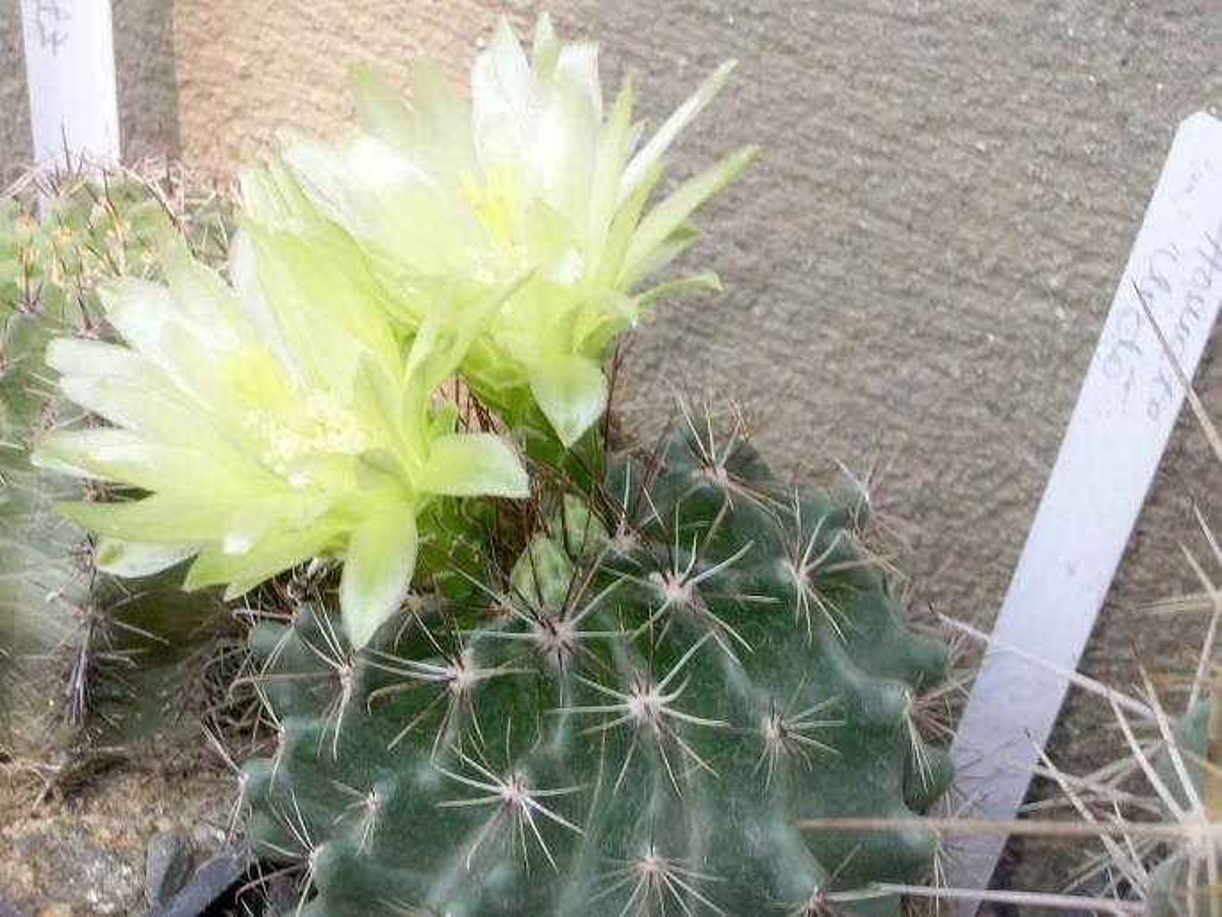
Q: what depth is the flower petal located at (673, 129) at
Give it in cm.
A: 22.5 centimeters
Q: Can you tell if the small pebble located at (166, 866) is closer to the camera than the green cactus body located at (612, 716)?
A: no
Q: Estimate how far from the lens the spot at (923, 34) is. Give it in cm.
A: 27.7 centimeters
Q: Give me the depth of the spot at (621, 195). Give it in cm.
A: 22.6 centimeters
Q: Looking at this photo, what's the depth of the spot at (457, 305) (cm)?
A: 21.4 centimeters
